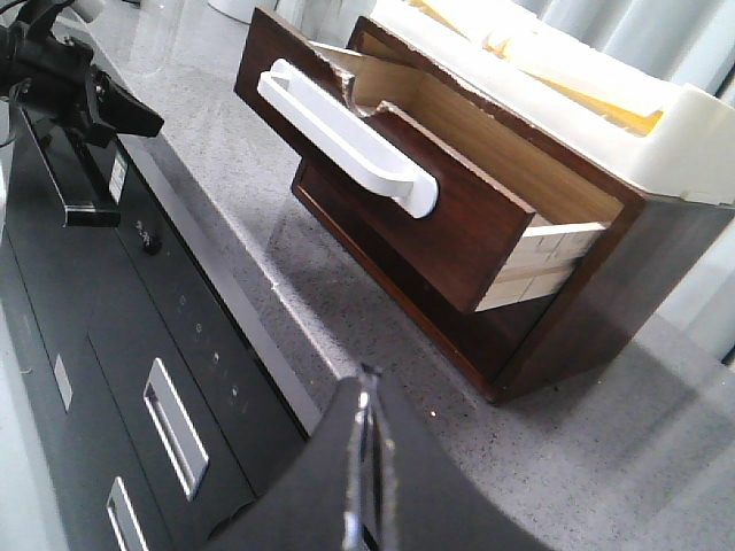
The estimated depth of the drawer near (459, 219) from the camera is 0.348 m.
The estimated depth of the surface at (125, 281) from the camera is 0.773 m.
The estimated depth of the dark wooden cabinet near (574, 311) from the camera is 0.438 m.
